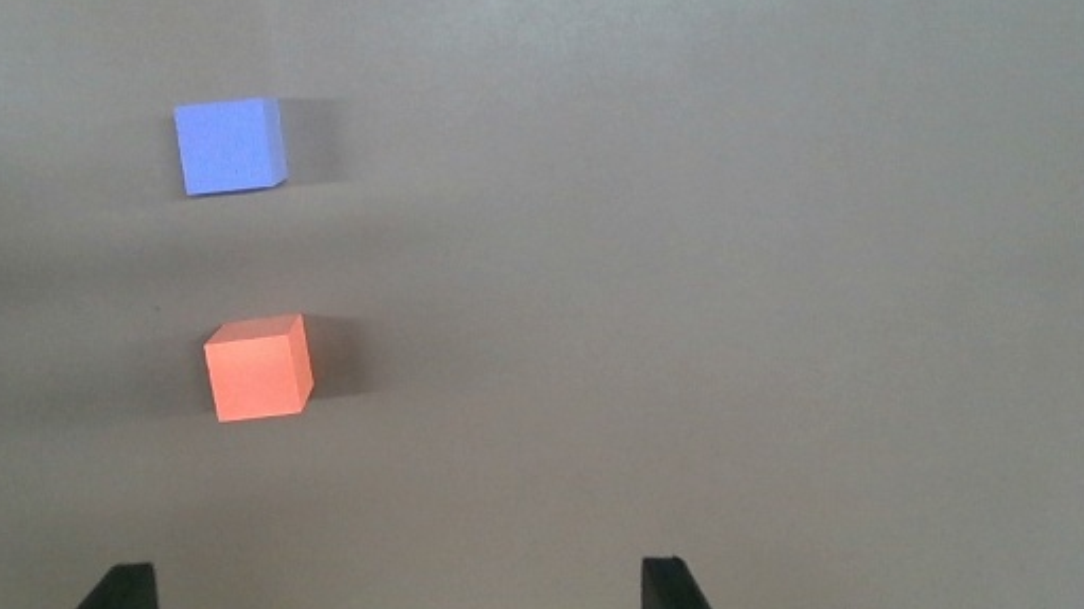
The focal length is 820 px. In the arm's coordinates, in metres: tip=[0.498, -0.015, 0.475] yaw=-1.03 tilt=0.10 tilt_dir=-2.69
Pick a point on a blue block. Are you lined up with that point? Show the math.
Blue block: at (230, 143)
Spot straight below the gripper: (439, 223)
Gap right in the image ≈ -0.139 m
Gap up in the image ≈ 0.065 m
Image right, in the arm's axes = (cos(yaw), sin(yaw)) = (cos(-1.03), sin(-1.03)) = (0.515, -0.857)
Image up, in the arm's axes = (-sin(yaw), cos(yaw)) = (0.857, 0.515)
Move = gap right × image right + gap up × image up = -0.139 × (0.515, -0.857) + 0.065 × (0.857, 0.515) = (-0.016, 0.153) m
New position = tip + move = (0.498, -0.015) + (-0.016, 0.153) = (0.482, 0.138) m
Distance to move = √((-0.016)² + 0.153²) = 0.154 m
Lined up (within 0.02 m)? 0.154 ≥ 0.02, so no
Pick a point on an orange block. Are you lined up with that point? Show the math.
Orange block: at (259, 366)
Spot straight below the gripper: (439, 223)
Gap right in the image ≈ -0.128 m
Gap up in the image ≈ -0.093 m
Image right, in the arm's axes = (cos(yaw), sin(yaw)) = (cos(-1.03), sin(-1.03)) = (0.515, -0.857)
Image up, in the arm's axes = (-sin(yaw), cos(yaw)) = (0.857, 0.515)
Move = gap right × image right + gap up × image up = -0.128 × (0.515, -0.857) + (-0.093) × (0.857, 0.515) = (-0.146, 0.062) m
New position = tip + move = (0.498, -0.015) + (-0.146, 0.062) = (0.352, 0.047) m
Distance to move = √((-0.146)² + 0.062²) = 0.159 m
Lined up (within 0.02 m)? 0.159 ≥ 0.02, so no
